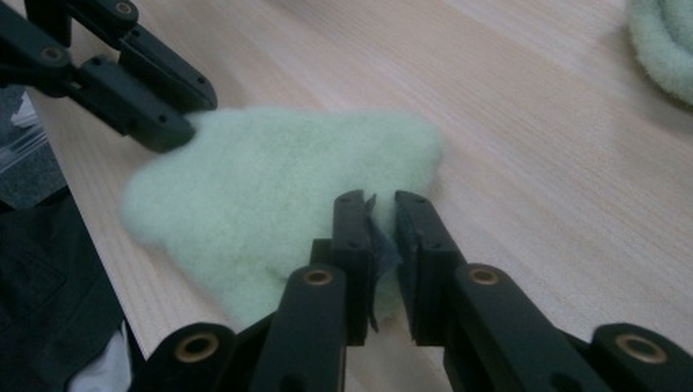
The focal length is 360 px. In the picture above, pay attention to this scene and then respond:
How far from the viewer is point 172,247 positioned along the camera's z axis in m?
0.121

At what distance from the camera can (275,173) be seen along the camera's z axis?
12.7cm

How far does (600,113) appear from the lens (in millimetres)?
133

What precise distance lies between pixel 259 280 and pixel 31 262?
0.774ft

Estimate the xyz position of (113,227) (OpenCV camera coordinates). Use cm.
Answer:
(-9.7, 1.3, 14.8)

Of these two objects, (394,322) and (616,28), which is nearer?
(394,322)

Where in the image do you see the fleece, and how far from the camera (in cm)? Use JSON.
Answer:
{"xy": [270, 188], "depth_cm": 12.5}

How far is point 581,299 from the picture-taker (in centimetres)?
10.8

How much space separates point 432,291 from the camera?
73 millimetres

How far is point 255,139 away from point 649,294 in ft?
0.449

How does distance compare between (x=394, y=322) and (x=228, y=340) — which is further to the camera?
(x=394, y=322)

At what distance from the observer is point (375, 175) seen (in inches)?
4.12

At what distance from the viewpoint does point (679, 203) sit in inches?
4.55

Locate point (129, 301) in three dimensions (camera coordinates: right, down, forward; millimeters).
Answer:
(-81, 39, 132)

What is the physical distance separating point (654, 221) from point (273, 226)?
0.122m

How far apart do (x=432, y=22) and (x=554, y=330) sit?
0.154 m

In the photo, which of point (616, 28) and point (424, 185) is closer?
point (424, 185)

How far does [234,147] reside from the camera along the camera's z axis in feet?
0.436
